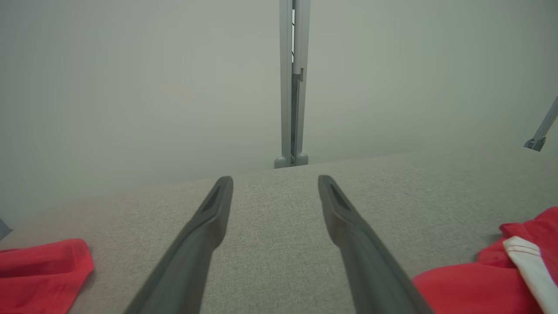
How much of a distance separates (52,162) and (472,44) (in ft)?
4.166

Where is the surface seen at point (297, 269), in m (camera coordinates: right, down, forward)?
(0.018, 0.103, 0.216)

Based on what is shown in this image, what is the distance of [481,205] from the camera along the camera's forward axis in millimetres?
286

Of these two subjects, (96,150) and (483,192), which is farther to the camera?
(96,150)

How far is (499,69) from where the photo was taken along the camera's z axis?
25.70 inches

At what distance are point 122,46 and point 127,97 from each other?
0.117 m

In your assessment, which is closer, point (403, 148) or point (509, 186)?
point (509, 186)

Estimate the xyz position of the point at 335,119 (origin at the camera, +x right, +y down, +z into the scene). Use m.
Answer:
(0.176, -0.150, 0.671)

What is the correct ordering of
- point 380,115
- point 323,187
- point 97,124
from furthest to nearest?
point 380,115 → point 97,124 → point 323,187

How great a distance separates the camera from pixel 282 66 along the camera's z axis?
56.0cm

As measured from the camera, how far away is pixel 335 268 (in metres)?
0.215

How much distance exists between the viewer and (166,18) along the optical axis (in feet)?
1.516

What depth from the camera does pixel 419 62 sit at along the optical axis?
2.000ft

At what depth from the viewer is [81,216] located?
0.313 meters

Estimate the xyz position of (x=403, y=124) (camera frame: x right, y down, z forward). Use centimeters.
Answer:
(41.9, -14.5, 71.5)

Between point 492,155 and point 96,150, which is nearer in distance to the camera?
point 492,155

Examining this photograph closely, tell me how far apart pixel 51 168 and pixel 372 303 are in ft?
2.871

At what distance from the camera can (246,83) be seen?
1.854ft

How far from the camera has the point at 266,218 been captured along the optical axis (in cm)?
28.0

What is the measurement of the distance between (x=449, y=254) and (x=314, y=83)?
1.673ft

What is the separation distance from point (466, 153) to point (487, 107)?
480mm

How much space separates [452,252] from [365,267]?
0.237m

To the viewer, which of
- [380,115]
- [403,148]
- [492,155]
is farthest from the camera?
[403,148]
